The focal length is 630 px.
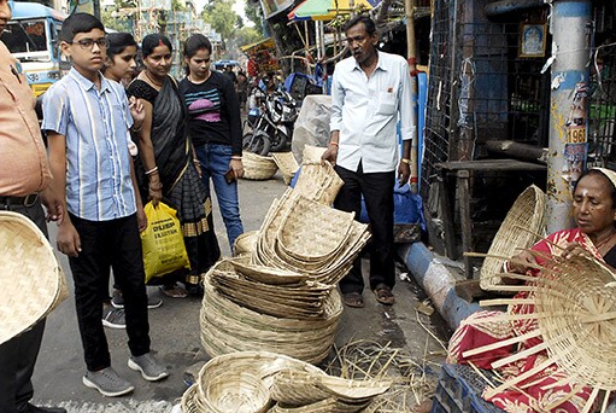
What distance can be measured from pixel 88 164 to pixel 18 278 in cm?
73

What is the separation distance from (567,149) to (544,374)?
4.42 feet

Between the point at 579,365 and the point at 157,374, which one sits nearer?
the point at 579,365

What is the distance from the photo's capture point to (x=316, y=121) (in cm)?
836

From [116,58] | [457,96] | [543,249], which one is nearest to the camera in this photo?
[543,249]

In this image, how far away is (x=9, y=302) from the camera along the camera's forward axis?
7.86ft

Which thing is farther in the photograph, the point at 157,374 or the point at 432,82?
the point at 432,82

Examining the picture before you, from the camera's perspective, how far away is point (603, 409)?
2.19m

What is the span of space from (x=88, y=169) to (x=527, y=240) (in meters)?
2.68

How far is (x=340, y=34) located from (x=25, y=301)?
390 inches

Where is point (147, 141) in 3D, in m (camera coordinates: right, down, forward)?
(-1.02, -0.41, 4.04)

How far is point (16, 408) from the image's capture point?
2.73 meters

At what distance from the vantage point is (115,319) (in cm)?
424

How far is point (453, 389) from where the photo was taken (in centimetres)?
265

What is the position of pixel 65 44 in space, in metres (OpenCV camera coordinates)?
(-1.16, -0.77, 3.03)

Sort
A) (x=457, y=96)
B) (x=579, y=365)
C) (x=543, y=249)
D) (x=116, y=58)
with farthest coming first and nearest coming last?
(x=457, y=96), (x=116, y=58), (x=543, y=249), (x=579, y=365)

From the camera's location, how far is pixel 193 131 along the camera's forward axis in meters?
4.62

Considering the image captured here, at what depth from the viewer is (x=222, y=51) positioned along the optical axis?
60613 millimetres

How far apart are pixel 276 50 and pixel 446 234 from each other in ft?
61.4

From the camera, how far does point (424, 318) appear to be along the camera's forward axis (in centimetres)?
441

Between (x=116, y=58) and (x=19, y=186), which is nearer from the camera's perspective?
(x=19, y=186)

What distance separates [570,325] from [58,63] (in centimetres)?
1680

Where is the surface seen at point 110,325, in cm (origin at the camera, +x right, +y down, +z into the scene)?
(-132, 79, 418)
